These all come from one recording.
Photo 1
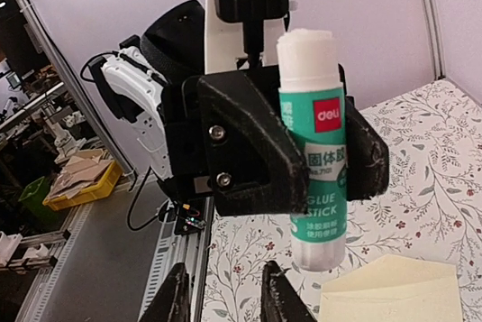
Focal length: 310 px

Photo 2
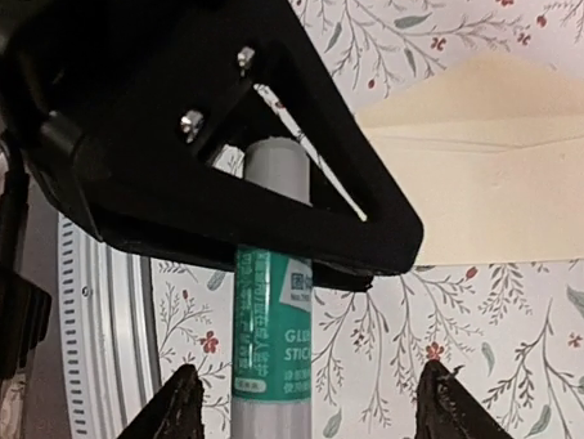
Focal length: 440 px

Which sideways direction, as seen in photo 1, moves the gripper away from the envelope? Left.
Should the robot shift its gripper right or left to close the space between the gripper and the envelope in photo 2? Right.
